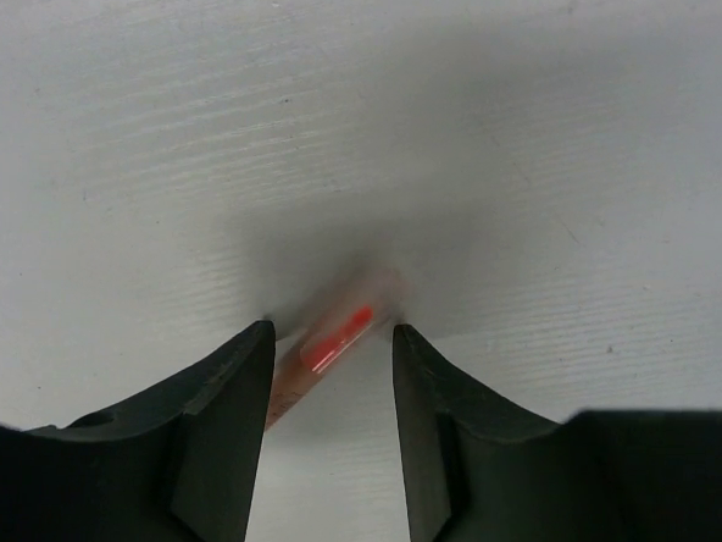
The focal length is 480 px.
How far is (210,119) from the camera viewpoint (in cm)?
11.7

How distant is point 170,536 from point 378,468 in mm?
120

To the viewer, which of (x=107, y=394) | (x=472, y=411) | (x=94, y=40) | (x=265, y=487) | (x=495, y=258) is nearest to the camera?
(x=472, y=411)

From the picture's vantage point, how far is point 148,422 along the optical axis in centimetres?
7.0

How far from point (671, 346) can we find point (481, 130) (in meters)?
0.097

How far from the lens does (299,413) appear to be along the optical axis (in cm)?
16.4

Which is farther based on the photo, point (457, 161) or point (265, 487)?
point (265, 487)

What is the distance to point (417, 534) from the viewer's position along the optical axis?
9.1 centimetres

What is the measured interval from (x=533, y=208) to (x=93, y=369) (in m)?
0.145

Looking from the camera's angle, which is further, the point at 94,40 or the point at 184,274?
the point at 184,274

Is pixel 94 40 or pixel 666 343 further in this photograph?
pixel 666 343

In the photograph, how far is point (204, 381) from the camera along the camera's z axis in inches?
3.68

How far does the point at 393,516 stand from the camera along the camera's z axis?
191 millimetres

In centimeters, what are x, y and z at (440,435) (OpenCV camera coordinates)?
(1.1, 2.3, 6.7)

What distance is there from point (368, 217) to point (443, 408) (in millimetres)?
63

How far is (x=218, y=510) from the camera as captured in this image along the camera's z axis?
85mm

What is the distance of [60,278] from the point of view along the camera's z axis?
13.7 cm

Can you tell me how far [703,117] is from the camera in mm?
119

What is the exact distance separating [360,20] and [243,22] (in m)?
0.027

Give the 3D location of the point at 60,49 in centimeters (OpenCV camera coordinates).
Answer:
(-7.0, -5.2, 10.9)

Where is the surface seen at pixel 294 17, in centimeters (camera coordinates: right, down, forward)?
(-1.5, -5.7, 10.7)

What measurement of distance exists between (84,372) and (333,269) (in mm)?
92

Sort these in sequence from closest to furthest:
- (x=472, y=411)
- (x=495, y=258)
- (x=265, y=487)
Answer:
(x=472, y=411) < (x=495, y=258) < (x=265, y=487)
